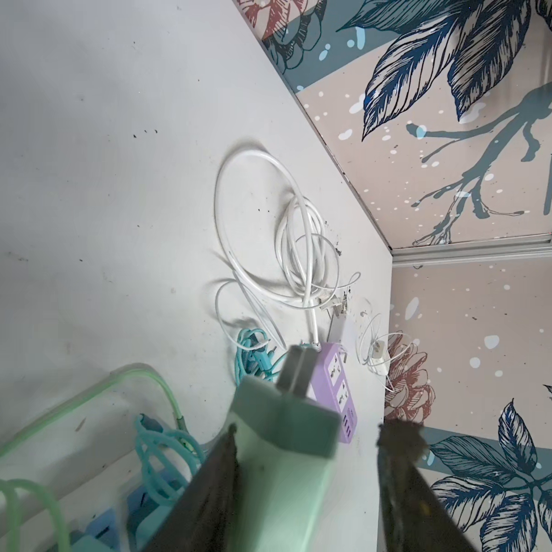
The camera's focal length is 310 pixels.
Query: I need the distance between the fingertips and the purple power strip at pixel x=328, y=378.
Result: About 36.2 cm.
